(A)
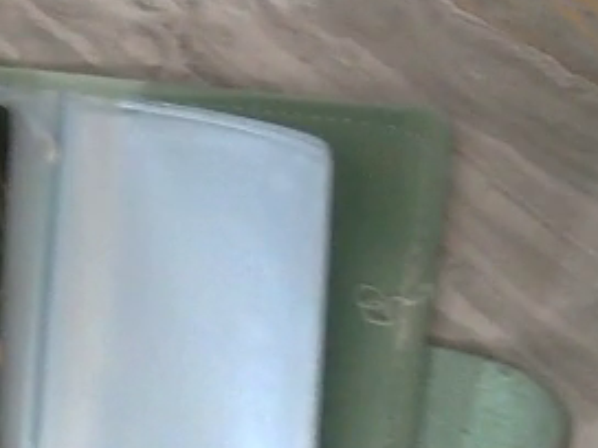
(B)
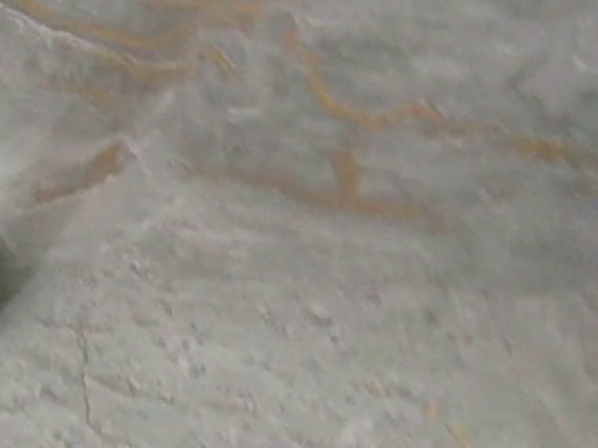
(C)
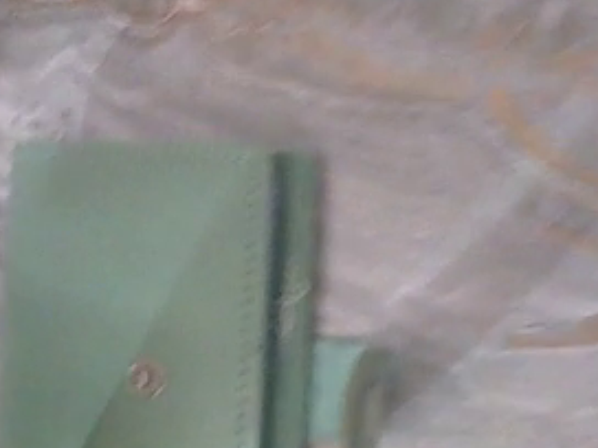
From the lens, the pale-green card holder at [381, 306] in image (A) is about 16.0 cm away.
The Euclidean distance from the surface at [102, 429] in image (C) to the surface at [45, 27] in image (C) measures 11.0 cm.
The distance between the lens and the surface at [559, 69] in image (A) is 14.8 cm.
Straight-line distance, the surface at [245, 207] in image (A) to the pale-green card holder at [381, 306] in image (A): 3.1 cm.
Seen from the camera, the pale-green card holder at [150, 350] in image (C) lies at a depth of 18.8 cm.
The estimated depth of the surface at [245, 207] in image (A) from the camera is 16.4 cm.
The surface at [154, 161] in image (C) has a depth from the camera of 19.1 cm.
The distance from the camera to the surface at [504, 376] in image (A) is 15.6 cm.
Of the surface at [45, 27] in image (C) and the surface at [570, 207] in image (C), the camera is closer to the surface at [570, 207] in image (C).
